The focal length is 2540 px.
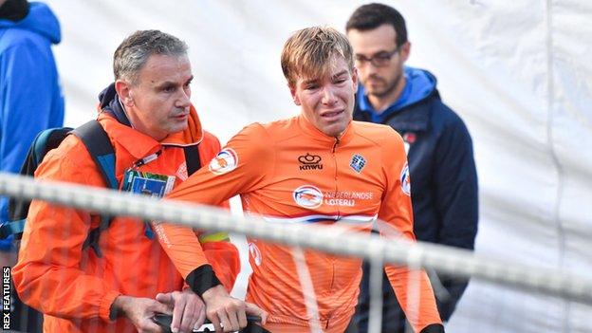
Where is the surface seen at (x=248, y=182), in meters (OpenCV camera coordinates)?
(-0.13, 0.04, 7.09)

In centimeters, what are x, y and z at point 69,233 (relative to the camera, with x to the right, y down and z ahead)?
(-61, 18, 683)

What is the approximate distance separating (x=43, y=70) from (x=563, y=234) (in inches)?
103

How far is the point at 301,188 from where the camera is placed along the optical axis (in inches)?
278

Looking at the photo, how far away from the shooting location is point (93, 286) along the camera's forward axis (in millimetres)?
6859

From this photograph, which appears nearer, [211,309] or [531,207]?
[211,309]

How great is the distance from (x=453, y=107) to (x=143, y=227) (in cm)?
389

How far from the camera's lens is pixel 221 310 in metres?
6.55

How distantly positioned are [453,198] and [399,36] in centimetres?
79

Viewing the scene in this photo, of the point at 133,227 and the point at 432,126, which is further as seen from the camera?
the point at 432,126

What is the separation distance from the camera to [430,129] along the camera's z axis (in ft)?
31.7

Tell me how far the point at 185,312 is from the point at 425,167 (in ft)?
10.1

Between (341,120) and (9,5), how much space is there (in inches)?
84.0

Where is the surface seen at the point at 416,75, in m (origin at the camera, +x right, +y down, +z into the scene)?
(0.48, -0.36, 9.99)

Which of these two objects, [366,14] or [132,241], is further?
[366,14]

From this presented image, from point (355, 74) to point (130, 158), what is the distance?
0.75 meters

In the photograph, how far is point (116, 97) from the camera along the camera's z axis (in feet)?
24.4

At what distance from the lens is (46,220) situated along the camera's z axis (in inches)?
269

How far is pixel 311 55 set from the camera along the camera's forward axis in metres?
7.13

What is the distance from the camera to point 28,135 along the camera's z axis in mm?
8758

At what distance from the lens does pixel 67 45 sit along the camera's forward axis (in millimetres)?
11469
